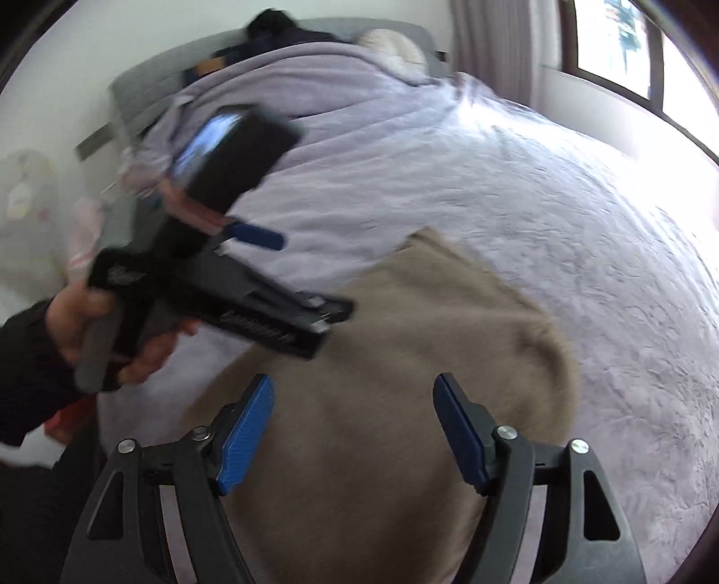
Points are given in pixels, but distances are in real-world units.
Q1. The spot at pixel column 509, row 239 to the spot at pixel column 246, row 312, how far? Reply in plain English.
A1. About 36.3 centimetres.

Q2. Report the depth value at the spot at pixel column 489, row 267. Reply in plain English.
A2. Roughly 30.9 centimetres from the viewpoint.

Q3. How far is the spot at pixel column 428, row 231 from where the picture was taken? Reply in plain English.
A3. Roughly 35.5 centimetres.

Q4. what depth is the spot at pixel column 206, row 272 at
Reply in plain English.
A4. Maybe 12.8 centimetres.

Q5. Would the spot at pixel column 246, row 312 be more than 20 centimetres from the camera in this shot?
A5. No.

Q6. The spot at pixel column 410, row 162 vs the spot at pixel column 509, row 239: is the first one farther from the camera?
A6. Yes.

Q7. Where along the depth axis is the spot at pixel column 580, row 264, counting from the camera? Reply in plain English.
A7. It's 29.7 centimetres away.

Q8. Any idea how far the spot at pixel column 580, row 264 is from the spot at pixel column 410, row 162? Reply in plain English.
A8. Around 41.0 centimetres.

